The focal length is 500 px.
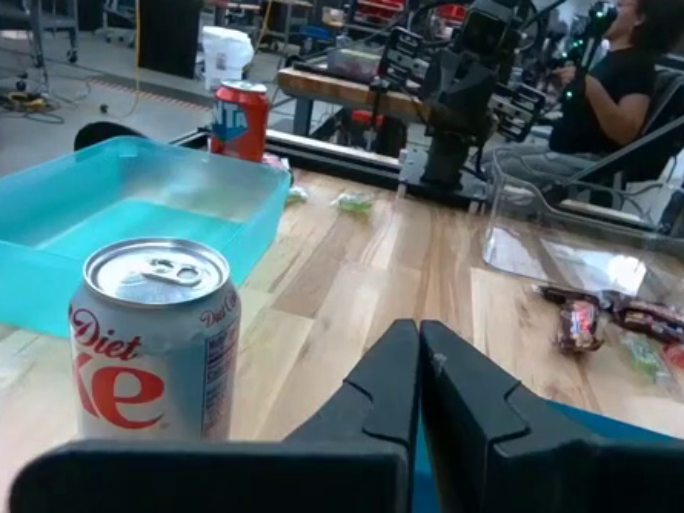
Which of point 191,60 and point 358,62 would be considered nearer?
point 358,62

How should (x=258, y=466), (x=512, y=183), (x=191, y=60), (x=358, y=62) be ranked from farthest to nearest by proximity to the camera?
1. (x=191, y=60)
2. (x=358, y=62)
3. (x=512, y=183)
4. (x=258, y=466)

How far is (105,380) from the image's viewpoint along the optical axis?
0.630ft

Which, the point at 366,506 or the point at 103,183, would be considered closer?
the point at 366,506

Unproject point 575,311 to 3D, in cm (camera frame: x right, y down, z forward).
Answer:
(21.6, 5.0, 44.4)

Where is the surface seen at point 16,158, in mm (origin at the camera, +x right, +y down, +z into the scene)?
(-1807, -543, 2884)

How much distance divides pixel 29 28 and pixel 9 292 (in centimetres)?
517.3

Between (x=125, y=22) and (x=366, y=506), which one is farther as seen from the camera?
(x=125, y=22)

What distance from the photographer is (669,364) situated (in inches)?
16.83

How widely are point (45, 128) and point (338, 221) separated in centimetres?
352.4

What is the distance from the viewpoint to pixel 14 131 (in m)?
3.270

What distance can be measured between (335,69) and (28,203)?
1652 millimetres

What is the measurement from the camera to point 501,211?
714 mm

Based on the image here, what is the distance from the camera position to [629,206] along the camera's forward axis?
0.760 metres

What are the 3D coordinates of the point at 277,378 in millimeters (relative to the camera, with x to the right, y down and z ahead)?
(-43, 83, 340)

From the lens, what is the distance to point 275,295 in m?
0.432

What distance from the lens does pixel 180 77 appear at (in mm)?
5296

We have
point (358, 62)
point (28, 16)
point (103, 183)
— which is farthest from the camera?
point (28, 16)

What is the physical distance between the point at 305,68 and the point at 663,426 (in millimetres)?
1744

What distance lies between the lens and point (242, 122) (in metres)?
0.531

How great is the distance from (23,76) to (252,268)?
4628mm

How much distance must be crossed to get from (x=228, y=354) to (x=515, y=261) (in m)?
0.445

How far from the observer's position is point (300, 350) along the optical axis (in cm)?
36.9
